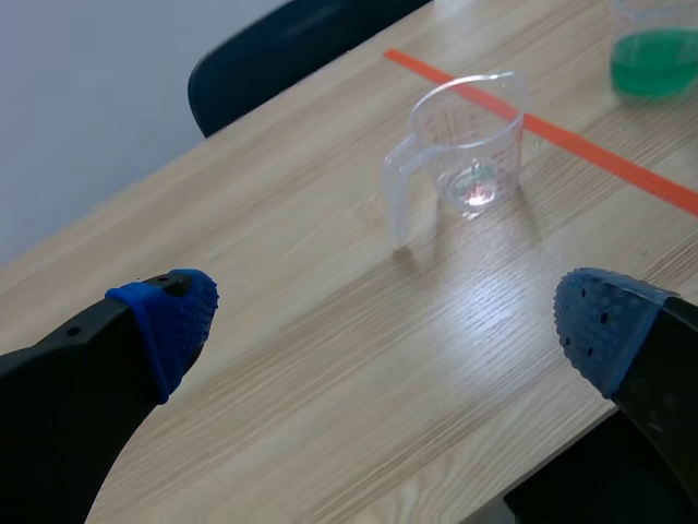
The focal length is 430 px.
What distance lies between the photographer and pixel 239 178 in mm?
544

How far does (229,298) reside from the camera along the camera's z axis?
421 mm

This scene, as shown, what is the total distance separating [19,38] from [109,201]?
25.5 centimetres

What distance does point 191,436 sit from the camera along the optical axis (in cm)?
34.1

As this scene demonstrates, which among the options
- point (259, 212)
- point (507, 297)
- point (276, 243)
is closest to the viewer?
point (507, 297)

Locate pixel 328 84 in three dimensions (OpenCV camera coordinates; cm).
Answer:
(-3.5, -26.9, 61.6)

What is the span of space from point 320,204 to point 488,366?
0.821 ft

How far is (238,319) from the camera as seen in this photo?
0.400 metres

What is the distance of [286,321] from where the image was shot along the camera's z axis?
0.381 meters

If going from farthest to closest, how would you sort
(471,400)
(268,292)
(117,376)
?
(268,292), (471,400), (117,376)

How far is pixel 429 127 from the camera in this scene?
38.0 cm

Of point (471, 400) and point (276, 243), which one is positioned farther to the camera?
point (276, 243)

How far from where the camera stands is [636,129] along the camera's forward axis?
38.0cm

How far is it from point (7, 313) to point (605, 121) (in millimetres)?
708

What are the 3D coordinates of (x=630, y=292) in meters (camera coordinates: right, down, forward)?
(0.055, 0.004, 0.083)

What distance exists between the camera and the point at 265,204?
0.494 m

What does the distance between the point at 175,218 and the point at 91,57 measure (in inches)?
14.33

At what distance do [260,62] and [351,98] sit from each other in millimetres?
188

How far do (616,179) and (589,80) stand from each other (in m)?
0.150

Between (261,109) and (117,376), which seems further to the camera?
(261,109)

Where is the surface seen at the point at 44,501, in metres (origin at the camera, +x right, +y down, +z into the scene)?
(-0.048, 0.036, 0.066)

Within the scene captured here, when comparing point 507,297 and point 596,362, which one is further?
point 507,297

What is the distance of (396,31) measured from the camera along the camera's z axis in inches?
25.53
